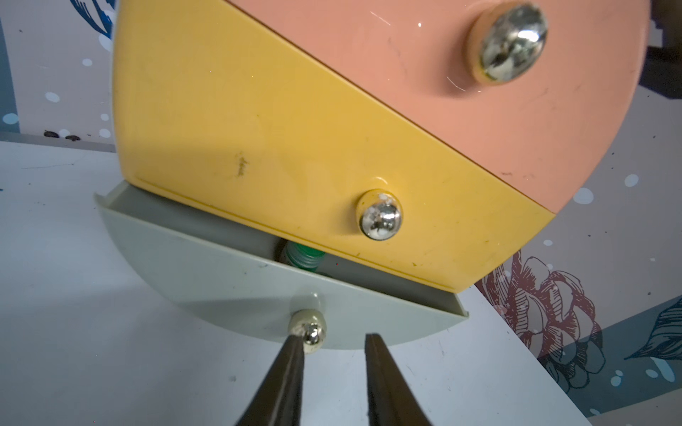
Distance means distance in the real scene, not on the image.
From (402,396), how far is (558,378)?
21.10 inches

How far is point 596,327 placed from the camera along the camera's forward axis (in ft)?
1.203

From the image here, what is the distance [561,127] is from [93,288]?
25.5 centimetres

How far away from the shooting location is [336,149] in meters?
0.076

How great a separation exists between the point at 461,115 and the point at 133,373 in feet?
0.663

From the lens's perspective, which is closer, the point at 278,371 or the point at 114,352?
the point at 278,371

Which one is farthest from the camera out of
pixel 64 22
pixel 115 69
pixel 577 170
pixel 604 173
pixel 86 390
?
pixel 604 173

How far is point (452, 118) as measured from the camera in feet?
0.249

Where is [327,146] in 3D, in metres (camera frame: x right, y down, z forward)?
(-0.003, -0.018, 0.075)

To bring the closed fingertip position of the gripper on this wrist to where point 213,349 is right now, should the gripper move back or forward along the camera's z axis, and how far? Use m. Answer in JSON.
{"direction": "forward", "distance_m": 0.067}

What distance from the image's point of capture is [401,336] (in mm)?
124

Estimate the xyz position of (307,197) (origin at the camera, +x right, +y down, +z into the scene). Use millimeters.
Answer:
(-10, -3, 83)

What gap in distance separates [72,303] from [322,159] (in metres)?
0.179

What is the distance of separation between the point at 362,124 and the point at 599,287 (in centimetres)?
50.8

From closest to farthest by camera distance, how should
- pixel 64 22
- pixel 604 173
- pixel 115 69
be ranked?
pixel 115 69 < pixel 64 22 < pixel 604 173

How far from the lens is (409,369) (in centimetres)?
23.2

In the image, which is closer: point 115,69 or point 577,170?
point 115,69

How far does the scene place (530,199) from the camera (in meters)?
0.100

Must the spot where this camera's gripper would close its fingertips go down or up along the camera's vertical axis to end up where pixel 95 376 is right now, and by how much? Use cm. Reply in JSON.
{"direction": "down", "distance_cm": 3.4}

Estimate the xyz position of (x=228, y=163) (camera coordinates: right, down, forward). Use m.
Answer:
(-0.034, -0.013, 0.075)

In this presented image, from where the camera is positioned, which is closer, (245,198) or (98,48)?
(245,198)

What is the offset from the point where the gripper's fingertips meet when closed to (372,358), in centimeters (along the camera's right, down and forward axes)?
(1.3, 0.1, -0.8)

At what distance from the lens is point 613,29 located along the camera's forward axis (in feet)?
0.230

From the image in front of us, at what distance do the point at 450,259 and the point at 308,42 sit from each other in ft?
0.332

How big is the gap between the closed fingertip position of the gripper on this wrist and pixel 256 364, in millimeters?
107

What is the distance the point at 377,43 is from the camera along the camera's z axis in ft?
0.205

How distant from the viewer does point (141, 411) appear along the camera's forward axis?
0.127 meters
